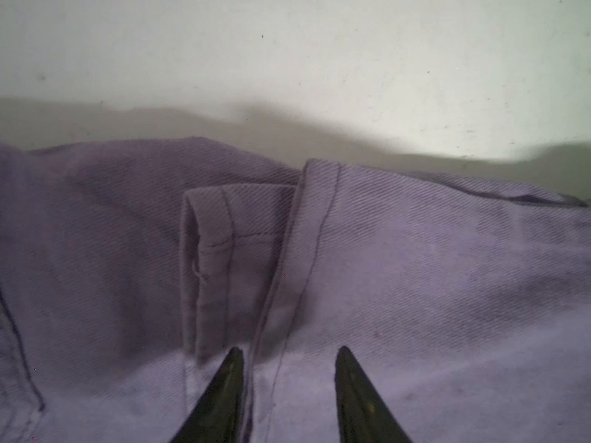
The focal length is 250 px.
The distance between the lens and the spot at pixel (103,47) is 118 millimeters.
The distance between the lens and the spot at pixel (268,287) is 118 millimeters.
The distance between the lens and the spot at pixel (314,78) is 138 millimeters.
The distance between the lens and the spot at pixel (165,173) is 112 millimeters.
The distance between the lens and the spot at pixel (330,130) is 141 millimeters.
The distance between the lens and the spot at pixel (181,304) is 114 millimeters.
